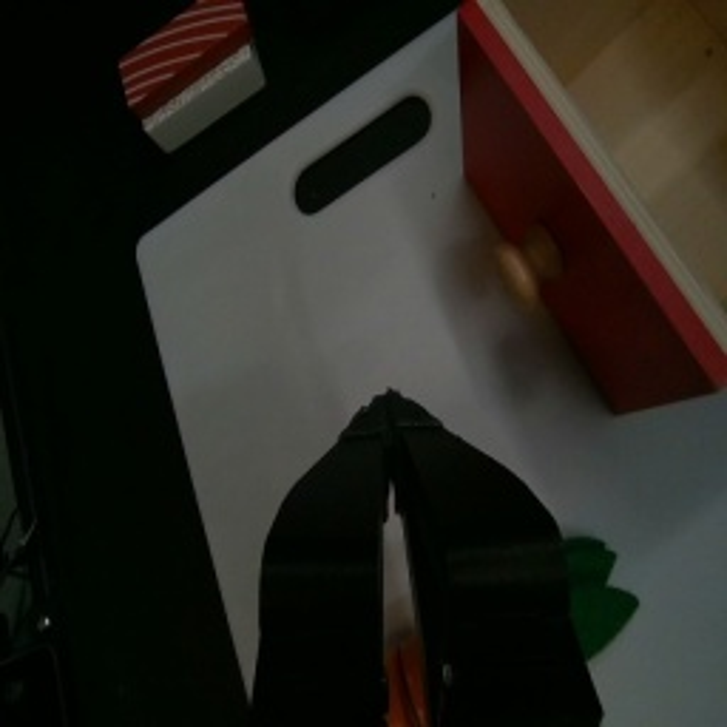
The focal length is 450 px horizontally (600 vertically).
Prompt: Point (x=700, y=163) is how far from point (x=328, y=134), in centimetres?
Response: 17.9 cm.

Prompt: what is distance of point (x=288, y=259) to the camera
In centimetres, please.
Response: 23.7 cm.

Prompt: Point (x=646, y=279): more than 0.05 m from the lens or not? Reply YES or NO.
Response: YES.

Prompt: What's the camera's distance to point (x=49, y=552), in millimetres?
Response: 242 mm.

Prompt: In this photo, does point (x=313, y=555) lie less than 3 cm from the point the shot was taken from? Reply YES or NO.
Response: NO.

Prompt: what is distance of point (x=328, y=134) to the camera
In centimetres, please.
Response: 24.2 cm.

